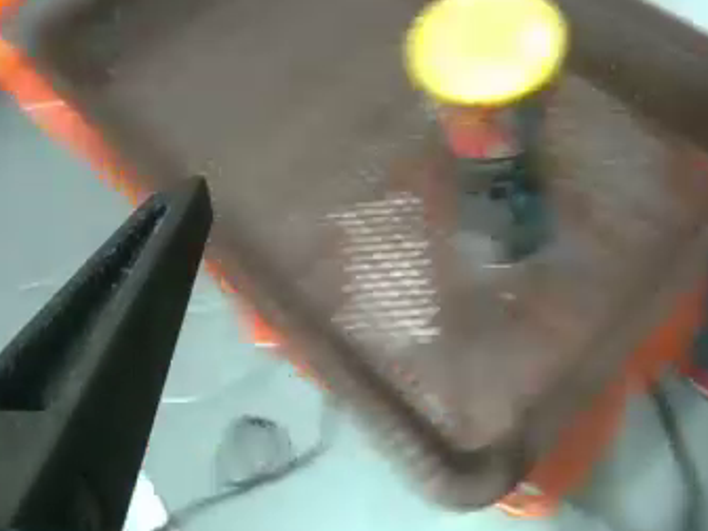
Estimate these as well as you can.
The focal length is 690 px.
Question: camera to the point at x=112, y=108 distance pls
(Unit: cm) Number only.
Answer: 64.4

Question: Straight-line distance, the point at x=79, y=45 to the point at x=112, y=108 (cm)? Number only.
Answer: 8.4

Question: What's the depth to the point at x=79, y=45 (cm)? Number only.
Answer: 67.3

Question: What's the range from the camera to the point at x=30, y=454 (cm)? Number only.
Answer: 7.9

